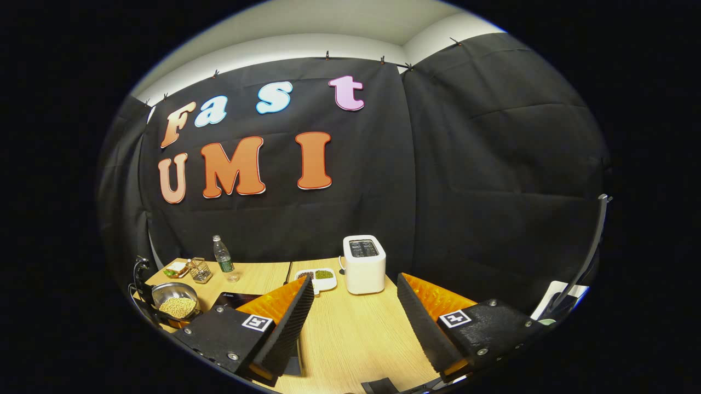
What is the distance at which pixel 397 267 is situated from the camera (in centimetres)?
100.4

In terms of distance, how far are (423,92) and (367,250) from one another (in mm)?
1024

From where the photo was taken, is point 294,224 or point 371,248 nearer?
point 371,248

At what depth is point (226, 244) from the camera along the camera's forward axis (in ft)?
2.478

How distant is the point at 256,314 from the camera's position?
0.243 ft

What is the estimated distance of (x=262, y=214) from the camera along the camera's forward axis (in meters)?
0.800

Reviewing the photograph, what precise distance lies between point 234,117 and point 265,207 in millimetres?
585

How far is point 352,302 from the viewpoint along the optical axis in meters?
0.447

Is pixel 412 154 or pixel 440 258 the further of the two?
pixel 412 154

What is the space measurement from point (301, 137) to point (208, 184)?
56.6 centimetres

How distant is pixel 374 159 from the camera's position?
0.917 metres

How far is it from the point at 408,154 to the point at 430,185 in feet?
0.811

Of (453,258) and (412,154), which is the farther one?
(412,154)

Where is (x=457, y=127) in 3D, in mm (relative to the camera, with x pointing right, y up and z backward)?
(499, 392, -646)

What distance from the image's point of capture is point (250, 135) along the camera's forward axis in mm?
719

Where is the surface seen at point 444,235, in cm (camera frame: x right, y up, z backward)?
(46.1, -18.8, -77.0)

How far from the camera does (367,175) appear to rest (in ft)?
3.022
